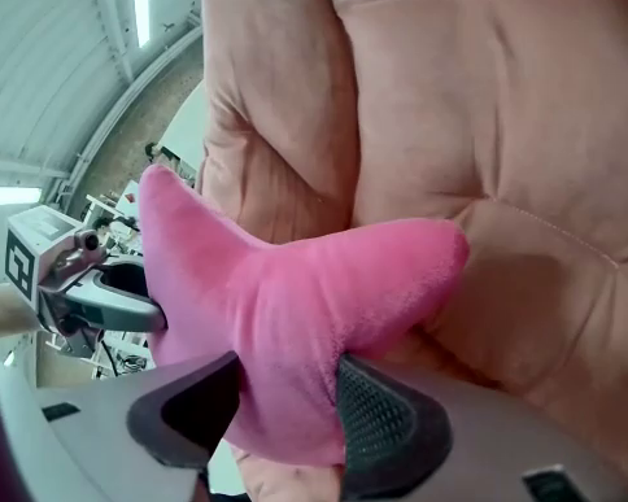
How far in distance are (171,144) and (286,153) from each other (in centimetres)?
77.7

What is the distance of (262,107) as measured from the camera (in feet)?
0.531

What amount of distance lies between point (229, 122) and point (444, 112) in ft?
0.645

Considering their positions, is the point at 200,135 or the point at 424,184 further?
the point at 200,135

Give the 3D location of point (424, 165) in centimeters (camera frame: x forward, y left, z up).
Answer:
(12.7, -8.0, 6.1)

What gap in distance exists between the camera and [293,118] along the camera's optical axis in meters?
0.165

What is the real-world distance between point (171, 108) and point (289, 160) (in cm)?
410.1

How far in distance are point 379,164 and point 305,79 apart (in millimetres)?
99

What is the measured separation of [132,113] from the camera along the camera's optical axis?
2.119 meters

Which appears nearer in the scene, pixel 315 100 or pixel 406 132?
pixel 406 132

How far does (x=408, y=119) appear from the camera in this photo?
118mm

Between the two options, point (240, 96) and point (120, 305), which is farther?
point (240, 96)

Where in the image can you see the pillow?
[302, 288]

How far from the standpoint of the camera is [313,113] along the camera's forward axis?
161mm

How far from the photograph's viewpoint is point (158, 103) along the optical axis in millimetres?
2320

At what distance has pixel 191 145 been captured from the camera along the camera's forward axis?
0.651 m

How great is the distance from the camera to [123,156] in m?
2.240

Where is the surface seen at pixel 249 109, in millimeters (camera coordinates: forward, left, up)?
(167, 61, 143)
